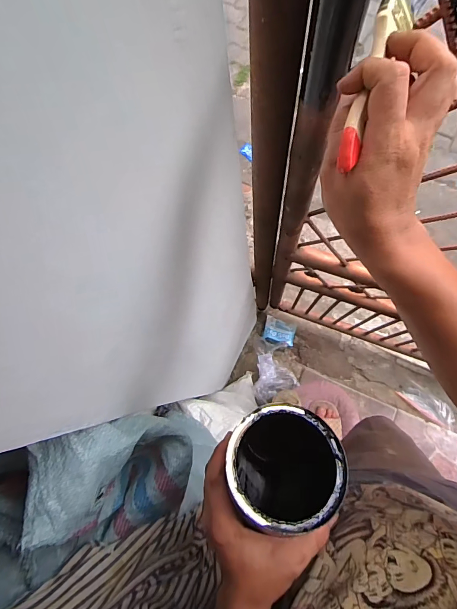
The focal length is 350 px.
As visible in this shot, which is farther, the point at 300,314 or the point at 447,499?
the point at 300,314

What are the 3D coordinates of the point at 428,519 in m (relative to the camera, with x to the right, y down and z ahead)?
(0.193, 0.207, 0.342)

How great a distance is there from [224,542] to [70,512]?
0.488 ft

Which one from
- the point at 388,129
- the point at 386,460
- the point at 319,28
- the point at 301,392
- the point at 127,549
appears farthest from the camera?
the point at 301,392

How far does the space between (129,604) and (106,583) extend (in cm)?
4.7

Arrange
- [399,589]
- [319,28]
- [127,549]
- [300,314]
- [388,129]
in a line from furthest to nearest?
1. [300,314]
2. [127,549]
3. [319,28]
4. [399,589]
5. [388,129]

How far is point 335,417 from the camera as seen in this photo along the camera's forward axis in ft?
4.082

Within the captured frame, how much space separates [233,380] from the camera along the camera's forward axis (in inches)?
60.09

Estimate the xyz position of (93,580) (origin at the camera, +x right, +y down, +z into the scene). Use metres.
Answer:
(-0.162, 0.331, 0.423)

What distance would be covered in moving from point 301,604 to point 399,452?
1.372 feet

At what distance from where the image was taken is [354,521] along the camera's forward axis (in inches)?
14.02

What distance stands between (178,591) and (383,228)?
1.732 feet

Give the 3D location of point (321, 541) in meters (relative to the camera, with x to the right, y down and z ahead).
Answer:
(0.082, 0.208, 0.311)

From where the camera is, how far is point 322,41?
334 millimetres

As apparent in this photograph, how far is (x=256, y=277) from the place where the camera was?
3.571 ft

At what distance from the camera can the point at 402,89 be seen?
0.712 feet

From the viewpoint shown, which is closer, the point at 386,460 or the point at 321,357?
the point at 386,460

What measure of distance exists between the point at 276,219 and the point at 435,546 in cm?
60.2

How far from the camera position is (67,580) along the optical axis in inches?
16.36

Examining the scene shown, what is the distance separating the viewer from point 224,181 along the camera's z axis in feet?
1.363

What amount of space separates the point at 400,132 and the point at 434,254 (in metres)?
0.098

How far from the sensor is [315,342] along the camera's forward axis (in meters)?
1.588

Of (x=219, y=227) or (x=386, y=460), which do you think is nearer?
(x=219, y=227)
